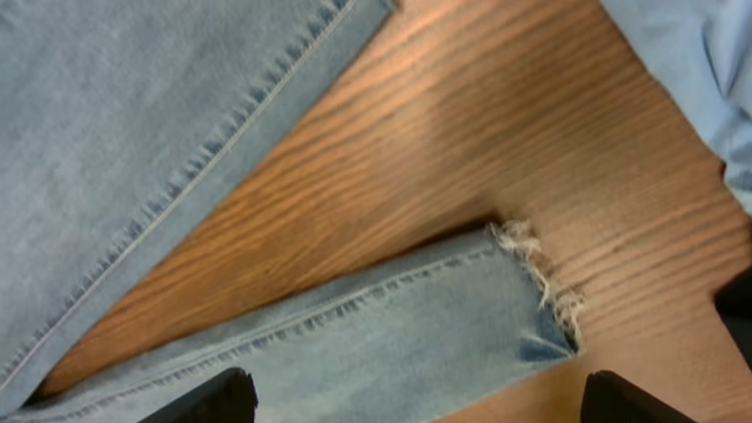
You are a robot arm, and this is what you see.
(1) How far across, left or right, is the jeans located at (x=378, y=351) from the jaws? A rough figure will do.
Solution: 31 millimeters left.
(2) how far ahead along the gripper direction is the jeans located at (x=378, y=351)
A rough figure will do.
Solution: 187 millimeters.
